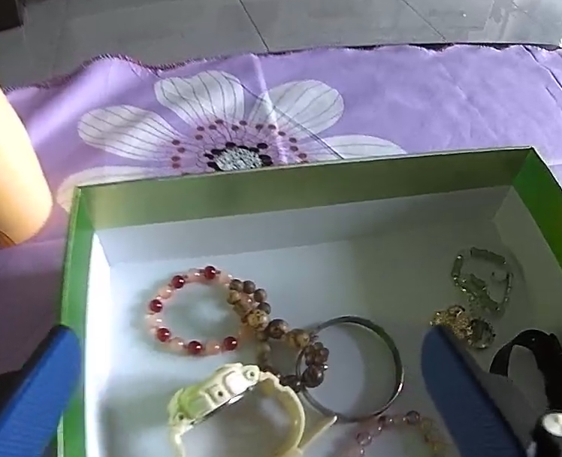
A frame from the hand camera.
Along the camera's viewing axis, the cream watch near column 234, row 428 is 22cm out.
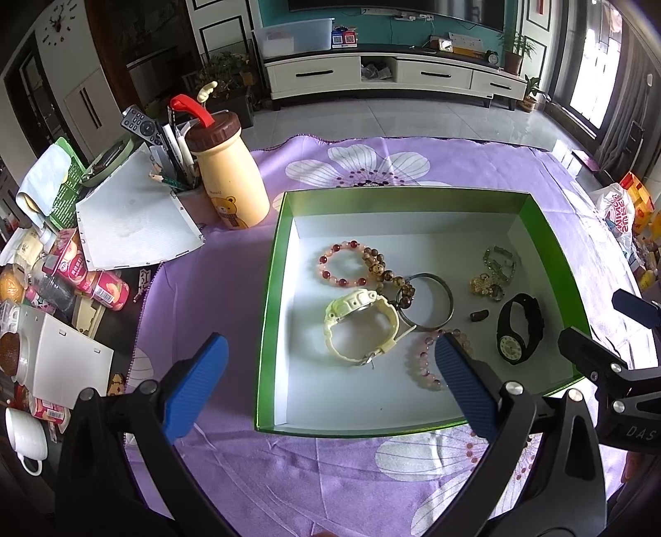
Along the camera's viewing axis, point column 390, row 128 is 126cm out.
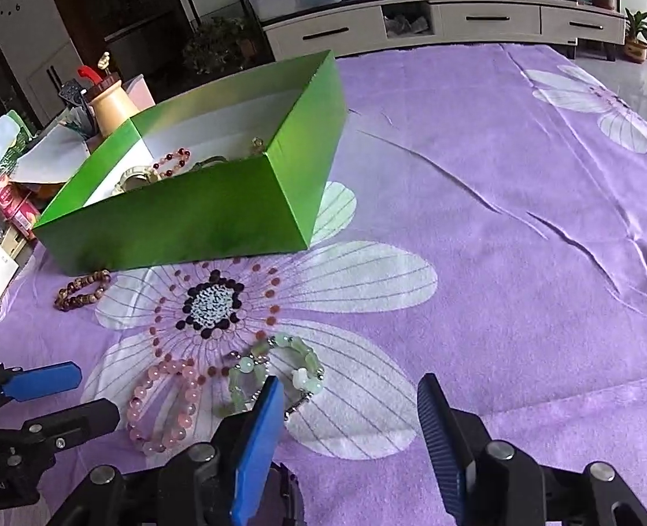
Along the camera's viewing axis, point column 298, row 150 is 21cm out.
